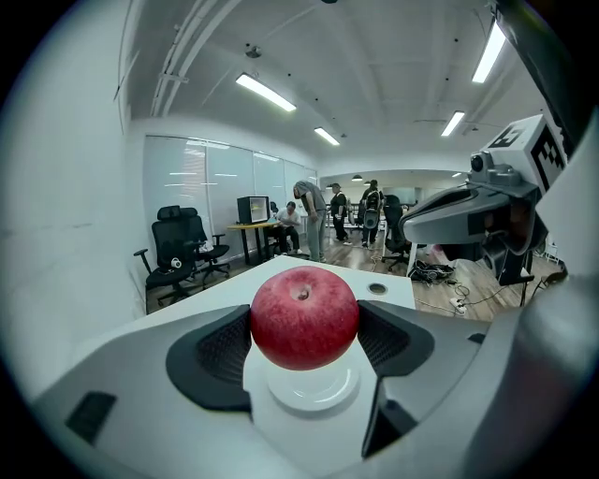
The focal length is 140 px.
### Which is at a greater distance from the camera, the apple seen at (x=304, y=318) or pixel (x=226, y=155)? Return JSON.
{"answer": "pixel (x=226, y=155)"}

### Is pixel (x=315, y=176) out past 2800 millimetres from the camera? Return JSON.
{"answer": true}

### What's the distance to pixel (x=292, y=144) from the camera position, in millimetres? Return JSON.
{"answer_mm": 3855}

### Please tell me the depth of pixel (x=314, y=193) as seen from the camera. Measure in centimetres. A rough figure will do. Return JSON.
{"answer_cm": 205}

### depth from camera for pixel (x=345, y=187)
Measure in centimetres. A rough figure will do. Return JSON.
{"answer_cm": 579}

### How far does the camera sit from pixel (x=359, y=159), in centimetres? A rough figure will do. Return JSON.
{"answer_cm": 431}

